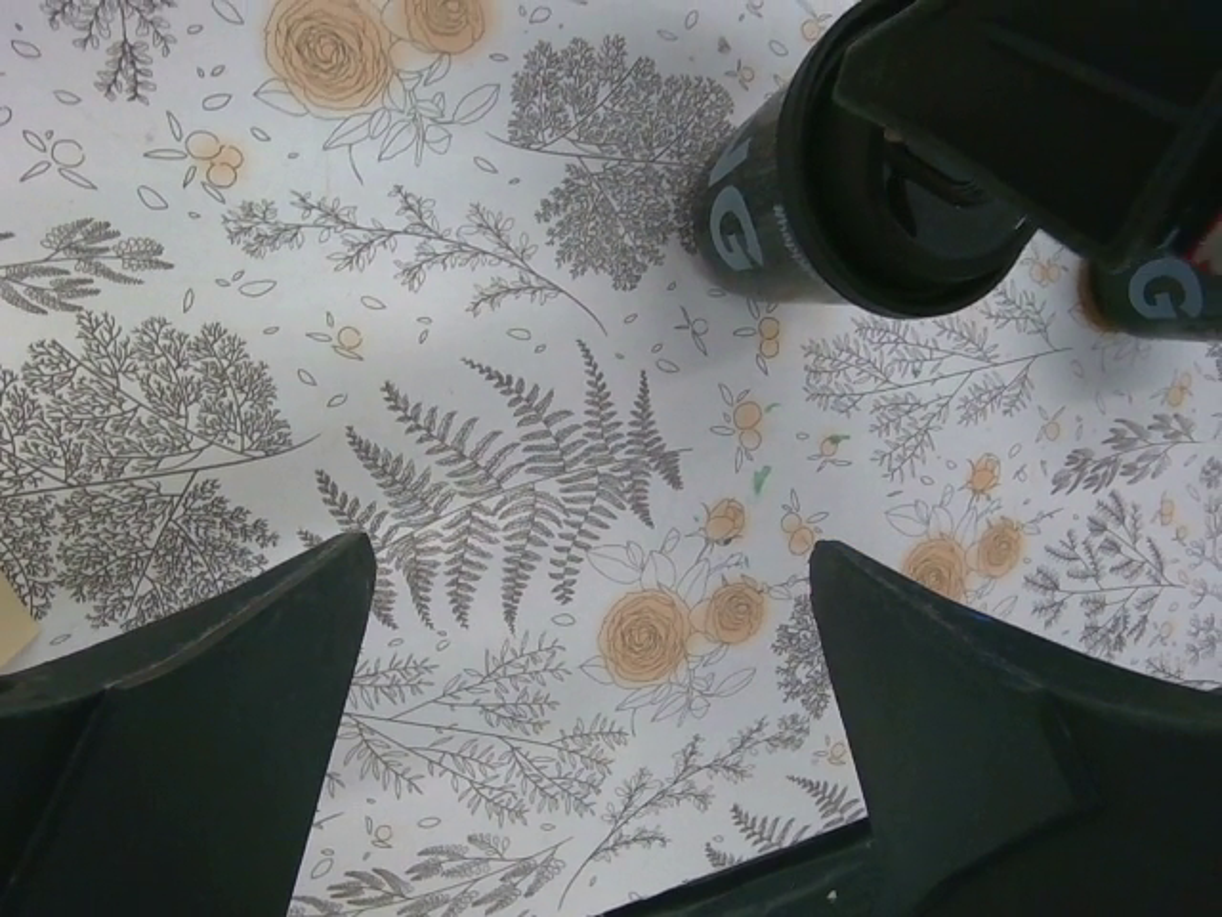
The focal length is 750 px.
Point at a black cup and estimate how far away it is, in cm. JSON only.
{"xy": [821, 209], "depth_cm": 20.1}
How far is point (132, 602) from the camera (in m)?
0.239
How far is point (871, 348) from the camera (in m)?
0.325
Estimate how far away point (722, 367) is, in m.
0.301
